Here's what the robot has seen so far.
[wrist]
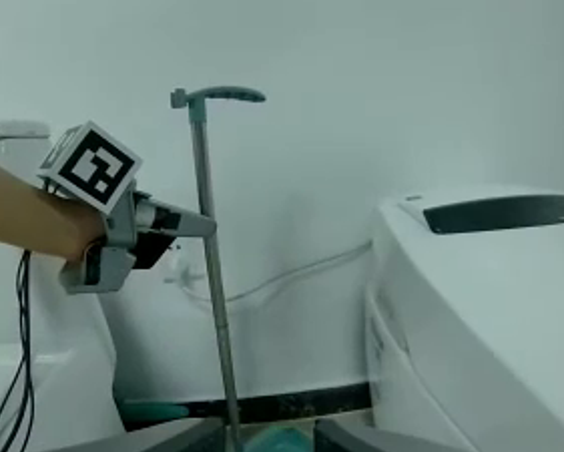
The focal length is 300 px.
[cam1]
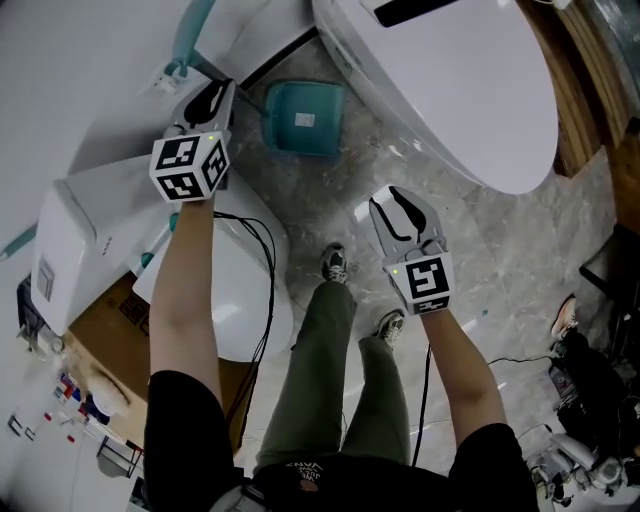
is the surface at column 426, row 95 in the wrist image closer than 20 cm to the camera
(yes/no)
No

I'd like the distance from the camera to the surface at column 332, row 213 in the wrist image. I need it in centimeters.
53.3 cm

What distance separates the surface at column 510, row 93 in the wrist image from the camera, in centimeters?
50.1 cm

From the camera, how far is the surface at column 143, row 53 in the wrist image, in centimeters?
45.3 cm

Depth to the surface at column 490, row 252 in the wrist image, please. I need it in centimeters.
27.0 cm

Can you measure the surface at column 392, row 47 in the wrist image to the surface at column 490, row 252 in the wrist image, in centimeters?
38.8 cm

